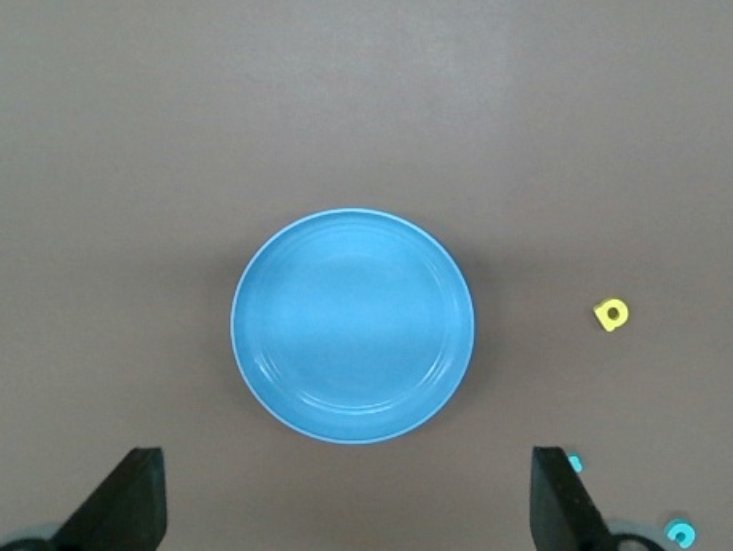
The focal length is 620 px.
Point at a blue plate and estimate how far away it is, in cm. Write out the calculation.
Location: (354, 306)
Opposite edges: (231, 325), (472, 325)
Size in the image = 472 - 231 = 241 px
Actual size ≈ 19.8 cm
Distance = focal length * actual size / size in the image = 620 * 19.8 / 241 = 50.9 cm
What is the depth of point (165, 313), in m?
0.53
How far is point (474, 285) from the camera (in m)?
0.53
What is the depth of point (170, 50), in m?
0.50
